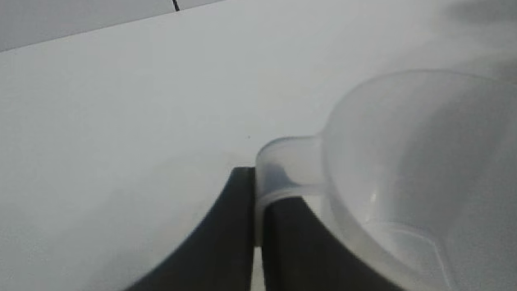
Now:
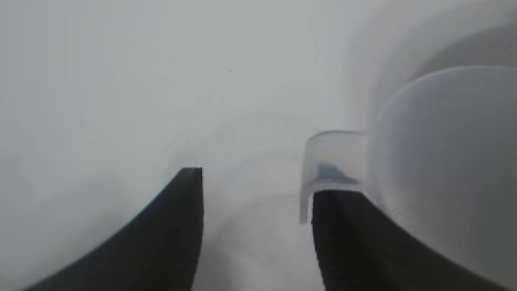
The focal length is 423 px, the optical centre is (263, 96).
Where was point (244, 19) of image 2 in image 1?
[259, 88]
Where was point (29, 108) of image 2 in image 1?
[75, 182]
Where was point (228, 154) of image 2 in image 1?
hidden
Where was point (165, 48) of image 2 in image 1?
[190, 119]
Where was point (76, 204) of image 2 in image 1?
[122, 269]
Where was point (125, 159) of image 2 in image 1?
[162, 225]
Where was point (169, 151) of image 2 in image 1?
[200, 216]
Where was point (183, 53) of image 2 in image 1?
[206, 123]
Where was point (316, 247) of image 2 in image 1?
on the gripper
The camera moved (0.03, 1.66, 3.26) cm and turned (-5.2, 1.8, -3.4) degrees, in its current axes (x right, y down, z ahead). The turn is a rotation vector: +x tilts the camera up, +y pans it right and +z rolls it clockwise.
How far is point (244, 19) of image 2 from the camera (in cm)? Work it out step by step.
Match in image 1: (259, 88)
Lens distortion: small
With the camera's turn undone = (259, 88) rotated by (5.2, -1.8, 3.4) degrees = (247, 49)
Disparity in y = 49 - 19 = 30 px
Pixels from centre = 49 - 96 = -47 px
Depth = (focal length · move down - pixels from centre · move ahead) / disparity = (423 · 1.66 - (-47) · 3.26) / 30 = (702.18 - (-153.22)) / 30 = 855.4 / 30 = 28.5 cm
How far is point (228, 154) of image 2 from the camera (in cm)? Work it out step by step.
Match in image 1: hidden, so can't triangulate
Depth ≈ 21.6 cm
